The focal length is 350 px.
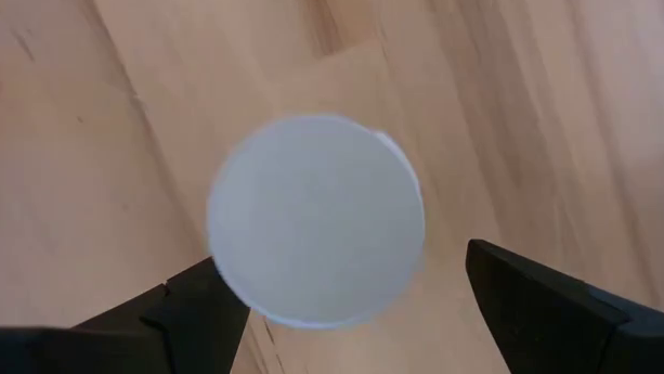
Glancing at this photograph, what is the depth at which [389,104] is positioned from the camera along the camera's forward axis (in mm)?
134

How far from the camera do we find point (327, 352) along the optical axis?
143mm

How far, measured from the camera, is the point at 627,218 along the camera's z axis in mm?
137

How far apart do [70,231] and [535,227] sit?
0.19 metres

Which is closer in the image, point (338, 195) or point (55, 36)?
point (338, 195)

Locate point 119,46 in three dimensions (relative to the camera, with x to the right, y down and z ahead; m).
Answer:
(-0.080, -0.053, 0.132)

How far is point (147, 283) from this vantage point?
0.14 m

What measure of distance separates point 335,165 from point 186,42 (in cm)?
9.7

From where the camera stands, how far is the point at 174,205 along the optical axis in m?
0.14

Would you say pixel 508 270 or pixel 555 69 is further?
pixel 555 69

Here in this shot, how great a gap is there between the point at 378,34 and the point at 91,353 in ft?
0.42

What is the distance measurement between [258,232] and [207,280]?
0.02 m

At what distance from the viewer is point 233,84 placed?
5.24 inches

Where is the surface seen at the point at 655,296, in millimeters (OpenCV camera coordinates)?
(132, 45, 140)

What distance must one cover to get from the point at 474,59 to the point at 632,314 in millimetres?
101

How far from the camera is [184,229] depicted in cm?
13.8

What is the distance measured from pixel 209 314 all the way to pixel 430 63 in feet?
0.37

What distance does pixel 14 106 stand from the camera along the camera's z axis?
0.442 ft

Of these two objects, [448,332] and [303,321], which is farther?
[448,332]

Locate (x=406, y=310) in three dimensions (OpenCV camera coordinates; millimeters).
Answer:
(30, 50, 141)

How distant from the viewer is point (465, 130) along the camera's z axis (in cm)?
13.4
